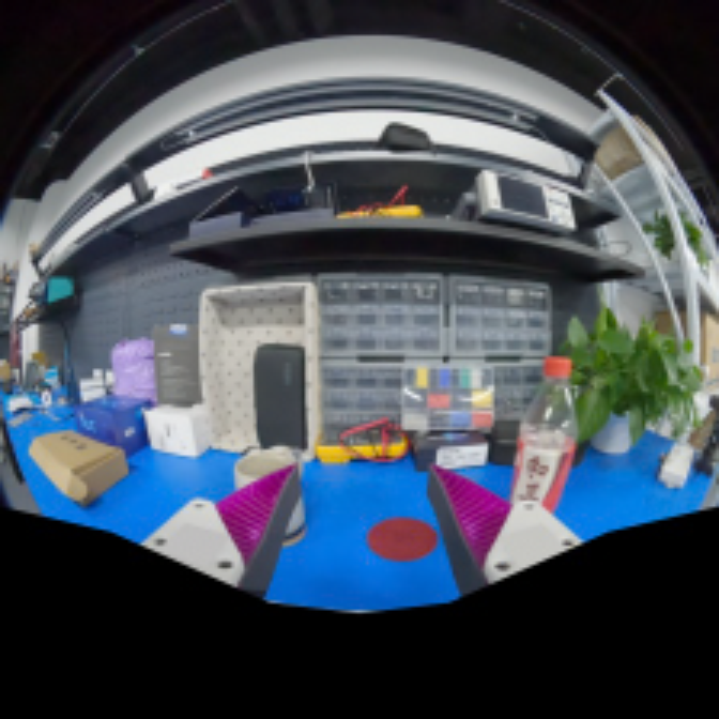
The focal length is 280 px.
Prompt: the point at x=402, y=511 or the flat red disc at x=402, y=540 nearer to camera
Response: the flat red disc at x=402, y=540

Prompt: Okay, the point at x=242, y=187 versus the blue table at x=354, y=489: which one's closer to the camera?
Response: the blue table at x=354, y=489

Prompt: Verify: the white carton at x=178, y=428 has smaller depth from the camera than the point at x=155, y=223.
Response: yes

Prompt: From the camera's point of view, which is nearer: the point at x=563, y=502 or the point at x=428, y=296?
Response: the point at x=563, y=502

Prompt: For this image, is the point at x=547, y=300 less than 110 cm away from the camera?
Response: yes

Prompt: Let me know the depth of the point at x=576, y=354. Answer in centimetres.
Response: 42.9 cm

